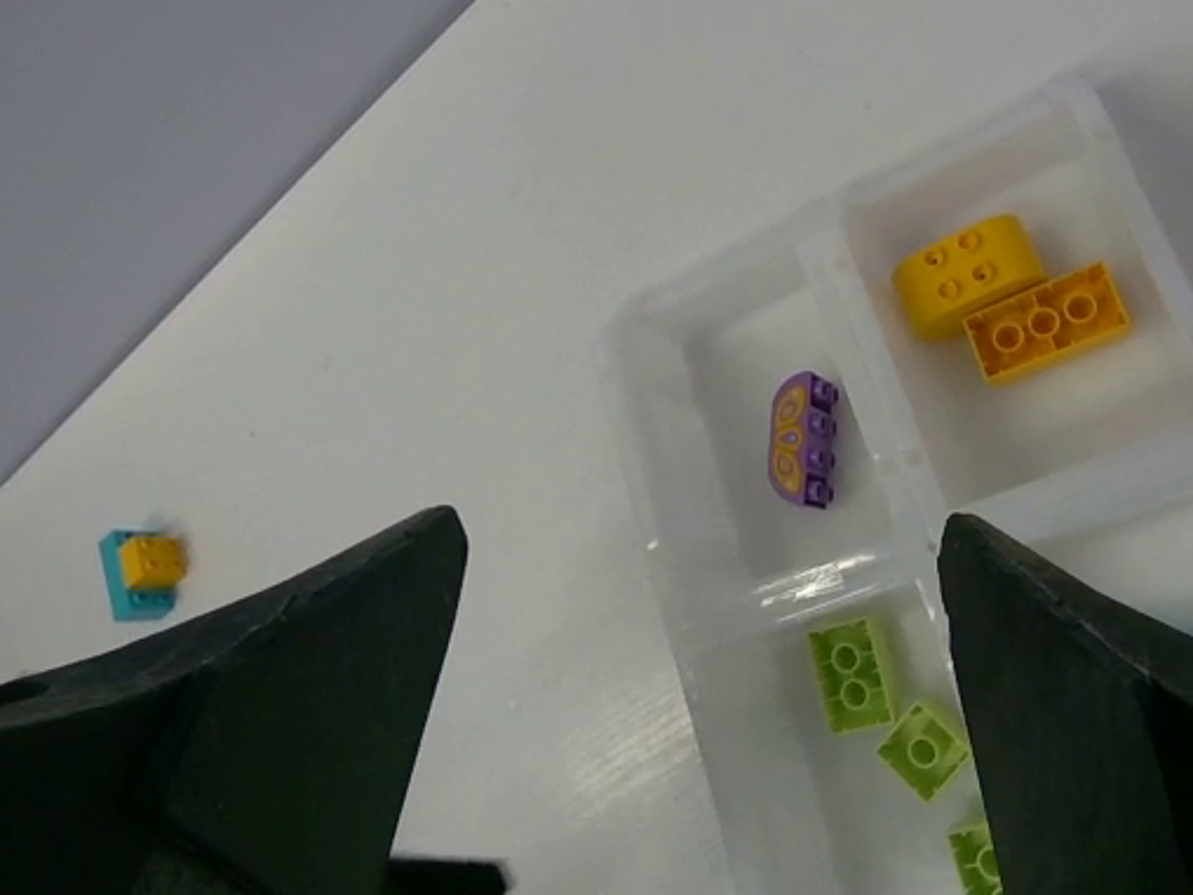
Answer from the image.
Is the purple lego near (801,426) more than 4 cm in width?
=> No.
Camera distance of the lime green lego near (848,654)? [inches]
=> 17
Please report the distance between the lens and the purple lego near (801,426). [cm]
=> 43
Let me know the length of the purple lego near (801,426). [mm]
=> 61
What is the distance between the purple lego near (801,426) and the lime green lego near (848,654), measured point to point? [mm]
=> 106
